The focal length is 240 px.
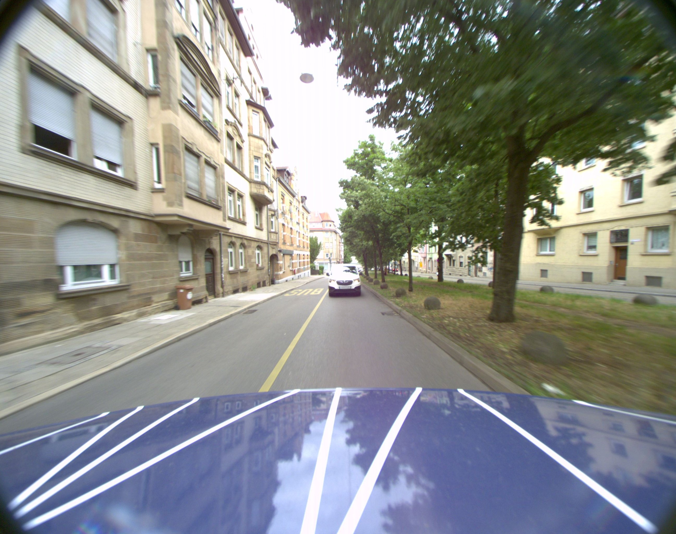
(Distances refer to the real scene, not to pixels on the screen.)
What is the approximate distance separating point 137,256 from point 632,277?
26.2 m

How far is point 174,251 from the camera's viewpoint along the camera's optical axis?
910cm

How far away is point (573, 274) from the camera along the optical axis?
19.0 metres

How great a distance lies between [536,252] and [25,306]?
31.1 meters

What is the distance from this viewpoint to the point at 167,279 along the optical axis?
28.7ft

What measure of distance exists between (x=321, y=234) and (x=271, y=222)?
52951 mm

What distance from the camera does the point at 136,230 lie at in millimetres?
7402

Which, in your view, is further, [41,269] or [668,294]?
[668,294]

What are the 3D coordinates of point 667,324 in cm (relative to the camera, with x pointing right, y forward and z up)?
(771, 559, -128)

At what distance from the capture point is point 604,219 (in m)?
16.8

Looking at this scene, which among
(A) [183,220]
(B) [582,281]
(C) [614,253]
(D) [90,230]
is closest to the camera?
(D) [90,230]

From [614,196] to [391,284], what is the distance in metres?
16.0

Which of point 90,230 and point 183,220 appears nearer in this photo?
point 90,230

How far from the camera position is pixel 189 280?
32.4ft

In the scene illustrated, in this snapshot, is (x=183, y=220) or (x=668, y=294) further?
(x=668, y=294)

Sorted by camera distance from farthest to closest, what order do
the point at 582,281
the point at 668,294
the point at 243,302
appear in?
the point at 582,281
the point at 668,294
the point at 243,302

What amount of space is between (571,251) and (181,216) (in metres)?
26.7

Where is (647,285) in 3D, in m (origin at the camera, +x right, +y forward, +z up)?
(18.81, 14.48, -0.94)

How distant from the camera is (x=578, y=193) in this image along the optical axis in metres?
18.6

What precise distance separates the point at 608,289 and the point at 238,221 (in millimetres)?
24603

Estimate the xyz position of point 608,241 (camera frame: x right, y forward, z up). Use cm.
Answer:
(1874, 1656, 195)

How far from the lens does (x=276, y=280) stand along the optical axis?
23.9m

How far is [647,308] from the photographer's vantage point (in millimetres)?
7043
